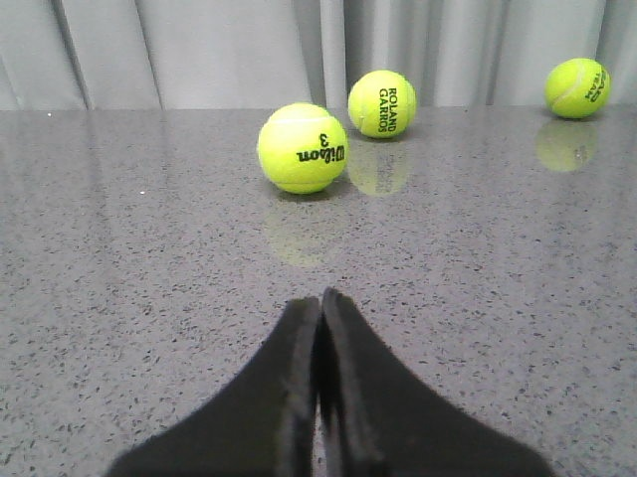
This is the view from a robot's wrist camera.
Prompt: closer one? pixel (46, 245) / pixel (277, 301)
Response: The closer one is pixel (277, 301).

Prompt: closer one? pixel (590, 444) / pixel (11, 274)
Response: The closer one is pixel (590, 444).

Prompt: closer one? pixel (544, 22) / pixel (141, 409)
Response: The closer one is pixel (141, 409).

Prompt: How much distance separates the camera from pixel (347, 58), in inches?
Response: I'd estimate 24.9 inches.

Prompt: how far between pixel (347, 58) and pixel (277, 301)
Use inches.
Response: They're about 18.0 inches apart.

